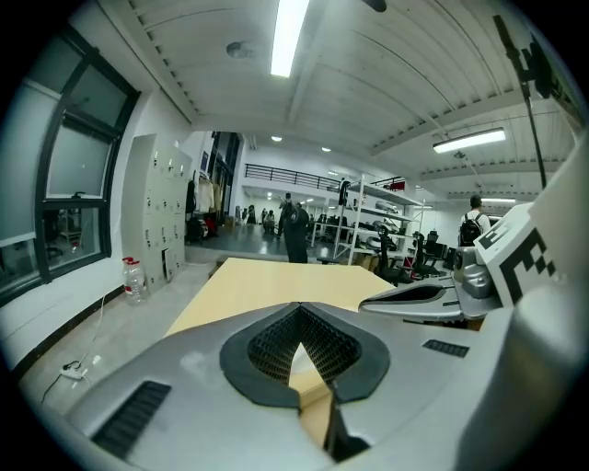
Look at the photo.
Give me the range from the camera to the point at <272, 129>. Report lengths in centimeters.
~208.3 centimeters.
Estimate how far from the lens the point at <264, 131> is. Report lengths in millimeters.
~2099 millimeters.
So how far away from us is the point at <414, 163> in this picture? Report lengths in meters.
~2.456 meters.
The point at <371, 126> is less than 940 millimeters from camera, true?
No.
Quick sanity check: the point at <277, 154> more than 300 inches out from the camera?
No.
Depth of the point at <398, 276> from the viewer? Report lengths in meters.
~1.624 meters.
